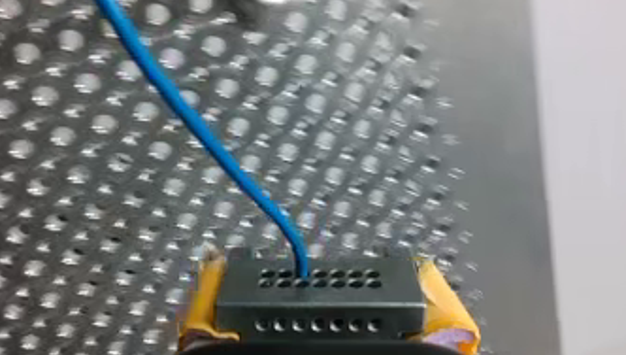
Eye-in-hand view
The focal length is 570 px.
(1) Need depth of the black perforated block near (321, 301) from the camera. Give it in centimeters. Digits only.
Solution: 11.0
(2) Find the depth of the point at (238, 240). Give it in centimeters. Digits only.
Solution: 30.3
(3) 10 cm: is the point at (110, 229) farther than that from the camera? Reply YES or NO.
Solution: YES.
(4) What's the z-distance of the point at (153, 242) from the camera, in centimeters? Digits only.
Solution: 29.6
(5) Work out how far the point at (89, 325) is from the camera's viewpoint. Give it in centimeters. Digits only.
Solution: 30.6
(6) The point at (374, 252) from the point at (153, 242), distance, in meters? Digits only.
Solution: 0.120
